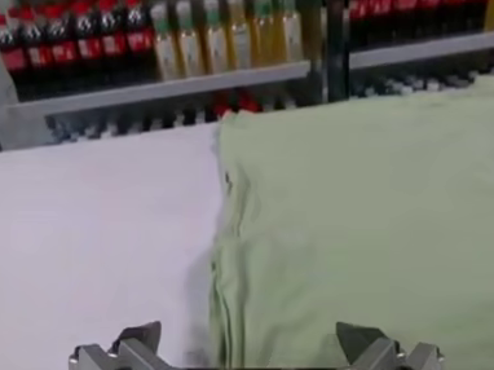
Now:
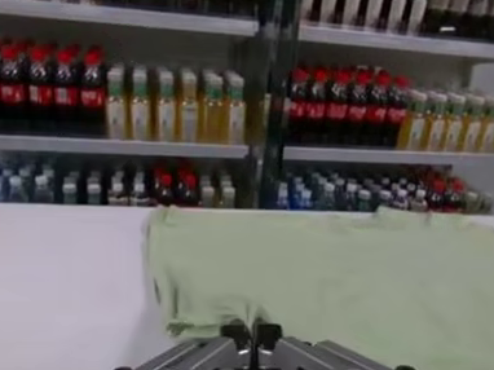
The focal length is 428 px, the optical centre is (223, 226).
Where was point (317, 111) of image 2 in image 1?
[383, 5]
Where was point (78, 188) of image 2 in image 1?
hidden
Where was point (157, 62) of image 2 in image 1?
out of view
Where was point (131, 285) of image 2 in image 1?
[195, 195]
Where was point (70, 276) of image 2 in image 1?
[133, 196]
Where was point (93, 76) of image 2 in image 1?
[137, 18]
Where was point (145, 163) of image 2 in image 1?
[204, 103]
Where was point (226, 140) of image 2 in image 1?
[284, 58]
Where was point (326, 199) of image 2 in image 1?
hidden
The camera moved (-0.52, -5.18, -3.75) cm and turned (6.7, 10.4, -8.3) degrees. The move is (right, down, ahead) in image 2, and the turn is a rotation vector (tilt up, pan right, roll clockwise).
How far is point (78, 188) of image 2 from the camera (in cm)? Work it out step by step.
In image 1: hidden, so can't triangulate
Depth ≈ 135.9 cm
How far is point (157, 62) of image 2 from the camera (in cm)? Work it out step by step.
In image 1: out of view, so can't triangulate
Depth ≈ 148.3 cm
